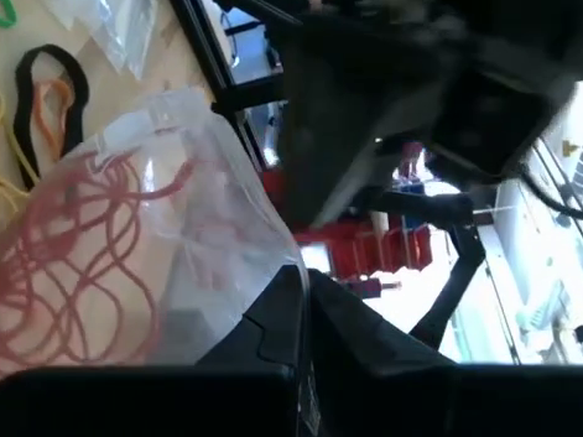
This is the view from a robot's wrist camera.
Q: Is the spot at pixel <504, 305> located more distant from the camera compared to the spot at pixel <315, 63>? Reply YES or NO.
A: YES
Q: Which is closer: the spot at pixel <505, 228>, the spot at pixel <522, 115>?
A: The spot at pixel <522, 115>
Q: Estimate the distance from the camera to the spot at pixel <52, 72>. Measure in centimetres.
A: 32.0 centimetres
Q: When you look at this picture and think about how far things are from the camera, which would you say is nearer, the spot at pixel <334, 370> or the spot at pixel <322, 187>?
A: The spot at pixel <334, 370>
